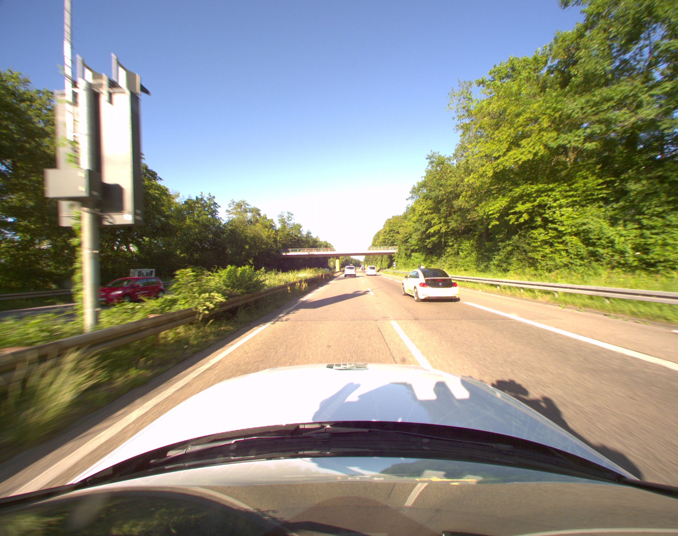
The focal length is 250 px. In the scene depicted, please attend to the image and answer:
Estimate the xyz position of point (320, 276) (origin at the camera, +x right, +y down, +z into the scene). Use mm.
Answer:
(-2198, 935, 24102)

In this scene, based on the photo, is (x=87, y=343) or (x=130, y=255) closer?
(x=87, y=343)

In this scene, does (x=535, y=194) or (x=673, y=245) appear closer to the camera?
(x=673, y=245)

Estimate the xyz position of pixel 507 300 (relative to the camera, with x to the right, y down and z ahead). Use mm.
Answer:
(7079, 1456, 10984)

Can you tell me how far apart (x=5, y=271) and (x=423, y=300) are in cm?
2887

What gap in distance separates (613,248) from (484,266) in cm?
1006

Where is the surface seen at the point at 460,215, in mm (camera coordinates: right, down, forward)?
(12005, -5150, 26056)

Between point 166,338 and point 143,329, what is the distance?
0.94 m

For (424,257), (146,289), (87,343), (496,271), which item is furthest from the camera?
(424,257)

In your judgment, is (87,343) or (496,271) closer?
(87,343)

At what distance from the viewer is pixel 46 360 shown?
109 inches

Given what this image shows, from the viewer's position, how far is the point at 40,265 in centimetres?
2036

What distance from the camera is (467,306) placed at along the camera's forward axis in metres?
9.57

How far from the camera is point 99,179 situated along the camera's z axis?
14.0 ft

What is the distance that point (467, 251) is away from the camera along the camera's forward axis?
25.6 meters

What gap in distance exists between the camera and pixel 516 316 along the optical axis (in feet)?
25.2

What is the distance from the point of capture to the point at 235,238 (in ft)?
129

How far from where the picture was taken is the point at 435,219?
27647mm

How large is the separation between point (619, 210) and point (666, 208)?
5.88 feet

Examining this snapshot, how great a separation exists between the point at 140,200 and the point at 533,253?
19.1m

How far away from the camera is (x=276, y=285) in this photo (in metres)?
11.7

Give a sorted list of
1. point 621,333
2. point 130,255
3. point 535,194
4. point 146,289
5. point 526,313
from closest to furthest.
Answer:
1. point 621,333
2. point 526,313
3. point 535,194
4. point 146,289
5. point 130,255

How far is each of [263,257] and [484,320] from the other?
2162 inches
